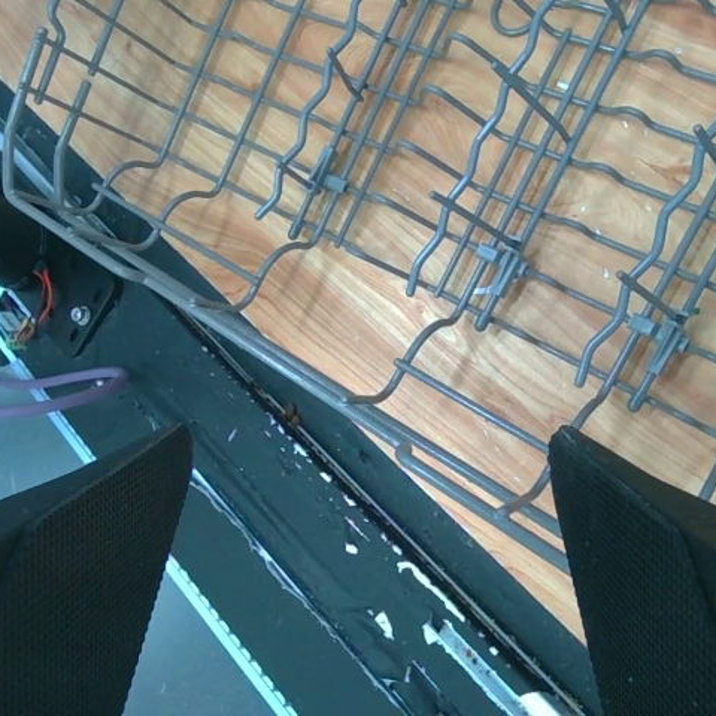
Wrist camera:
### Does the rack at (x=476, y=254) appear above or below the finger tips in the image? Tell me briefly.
In the image, the rack at (x=476, y=254) is above the finger tips.

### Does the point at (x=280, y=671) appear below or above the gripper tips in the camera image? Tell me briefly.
In the camera image, the point at (x=280, y=671) is below the gripper tips.

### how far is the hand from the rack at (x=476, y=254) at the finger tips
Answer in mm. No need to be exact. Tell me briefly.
Approximately 212 mm.

